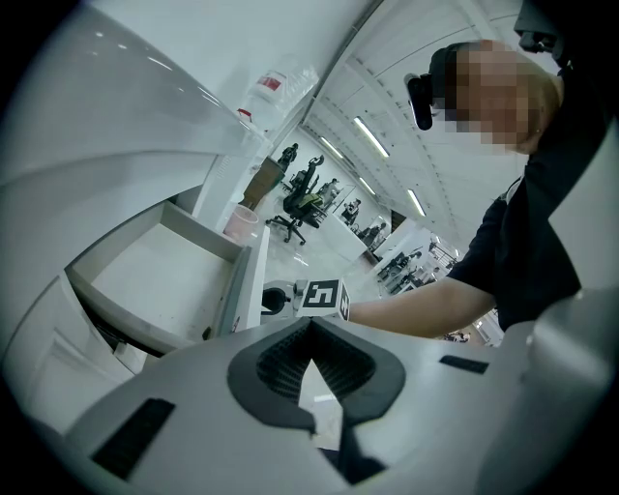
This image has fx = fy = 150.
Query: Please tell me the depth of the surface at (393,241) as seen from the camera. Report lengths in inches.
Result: Its depth is about 200.8 in.
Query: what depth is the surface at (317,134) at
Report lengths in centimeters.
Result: Looks like 465.6 cm.
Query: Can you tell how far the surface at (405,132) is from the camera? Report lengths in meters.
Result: 2.013 m from the camera.
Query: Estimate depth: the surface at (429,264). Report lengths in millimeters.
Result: Depth: 4459 mm.
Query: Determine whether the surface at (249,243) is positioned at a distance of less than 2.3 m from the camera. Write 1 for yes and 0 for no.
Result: 1
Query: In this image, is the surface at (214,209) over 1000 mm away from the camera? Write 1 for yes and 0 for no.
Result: 0
